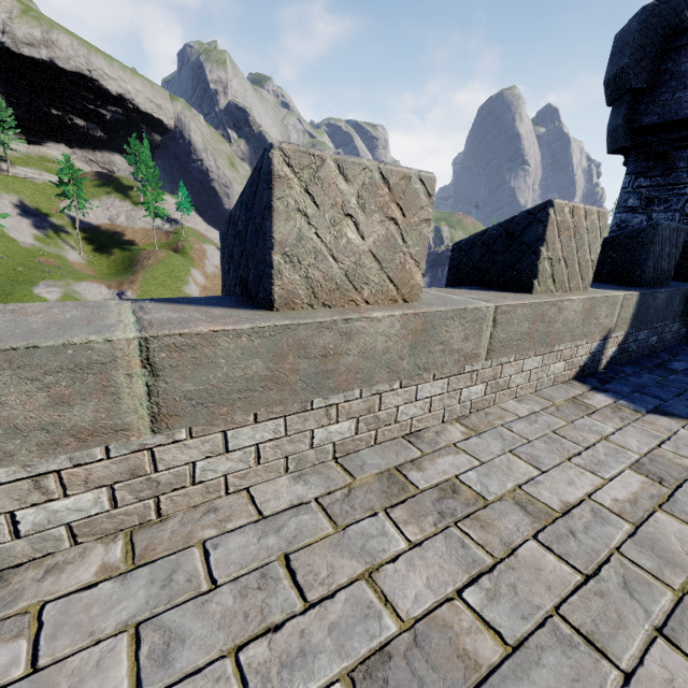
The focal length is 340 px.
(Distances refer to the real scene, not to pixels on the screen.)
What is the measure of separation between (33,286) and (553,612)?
52.3 m

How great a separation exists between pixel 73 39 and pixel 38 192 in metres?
25.5

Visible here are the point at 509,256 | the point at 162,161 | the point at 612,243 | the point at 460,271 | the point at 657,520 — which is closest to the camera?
the point at 657,520

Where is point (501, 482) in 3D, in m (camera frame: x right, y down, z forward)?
(1.08, 0.94, 2.35)

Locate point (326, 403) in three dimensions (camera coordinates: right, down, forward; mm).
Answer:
(-119, 401, 2312)

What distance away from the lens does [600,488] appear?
2365 mm

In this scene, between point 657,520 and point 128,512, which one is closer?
point 128,512

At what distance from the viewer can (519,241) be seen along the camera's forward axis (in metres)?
3.82

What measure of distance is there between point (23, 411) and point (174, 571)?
97 centimetres

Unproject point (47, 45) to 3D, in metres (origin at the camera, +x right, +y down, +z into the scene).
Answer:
(-44.63, -44.96, 51.84)

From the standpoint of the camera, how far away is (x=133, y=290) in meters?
46.9

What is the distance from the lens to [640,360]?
522 centimetres

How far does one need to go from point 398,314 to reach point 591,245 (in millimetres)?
3298

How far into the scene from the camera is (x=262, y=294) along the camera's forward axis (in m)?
2.26

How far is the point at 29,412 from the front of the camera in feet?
4.77

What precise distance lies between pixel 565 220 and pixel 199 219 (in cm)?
8253

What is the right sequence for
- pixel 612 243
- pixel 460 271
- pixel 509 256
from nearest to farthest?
pixel 509 256, pixel 460 271, pixel 612 243

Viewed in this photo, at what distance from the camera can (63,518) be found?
165cm

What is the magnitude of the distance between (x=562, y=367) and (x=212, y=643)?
425 cm

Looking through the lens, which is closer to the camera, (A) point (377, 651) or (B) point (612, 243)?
(A) point (377, 651)

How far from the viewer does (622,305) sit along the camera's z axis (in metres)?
4.51

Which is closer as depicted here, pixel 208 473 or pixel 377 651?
pixel 377 651

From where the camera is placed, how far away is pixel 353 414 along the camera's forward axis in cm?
247
